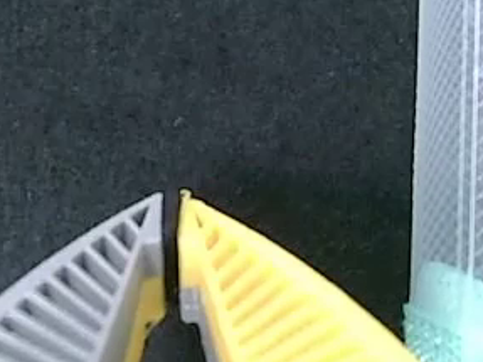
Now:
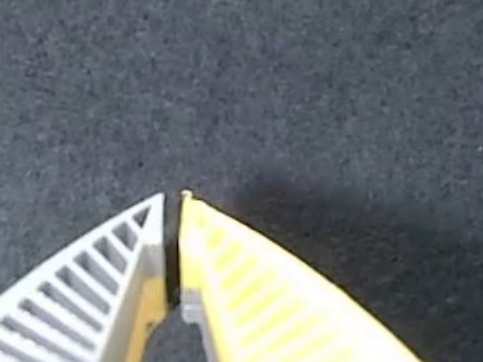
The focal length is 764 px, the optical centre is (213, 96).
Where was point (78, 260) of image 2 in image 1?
on the gripper
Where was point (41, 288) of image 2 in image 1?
on the gripper
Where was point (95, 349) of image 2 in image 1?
on the gripper
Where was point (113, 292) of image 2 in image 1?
on the gripper
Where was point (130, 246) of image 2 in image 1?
on the gripper
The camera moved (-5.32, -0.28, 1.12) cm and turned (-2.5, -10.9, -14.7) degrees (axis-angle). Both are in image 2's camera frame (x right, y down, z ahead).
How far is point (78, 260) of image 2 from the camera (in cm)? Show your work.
In image 1: it moves with the camera, so can't triangulate
Depth by eye ≈ 11.1 cm
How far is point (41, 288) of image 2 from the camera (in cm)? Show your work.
In image 1: it moves with the camera, so can't triangulate
Depth by eye ≈ 10.4 cm
